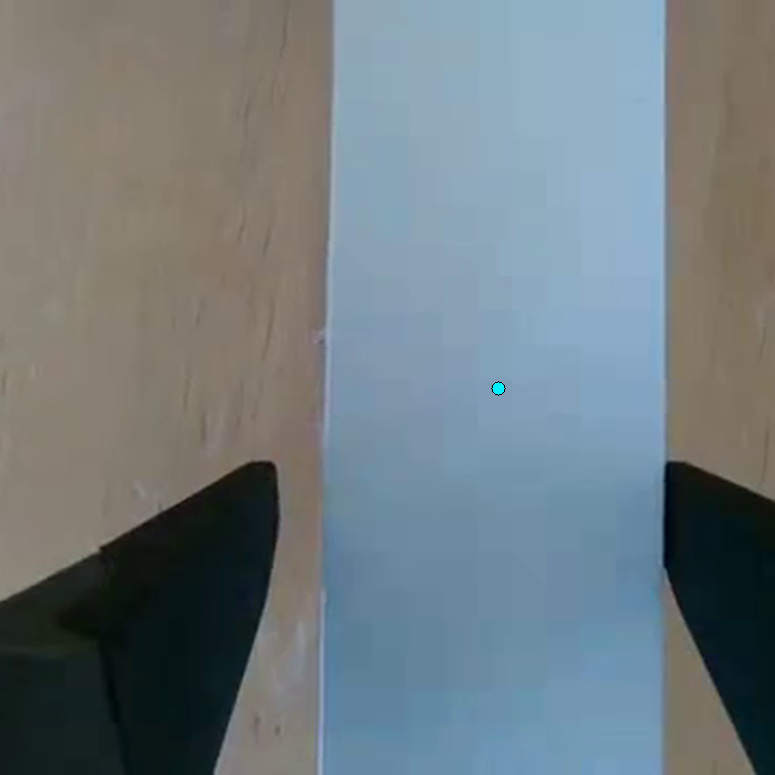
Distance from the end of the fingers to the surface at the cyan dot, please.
roughly 0.8 in
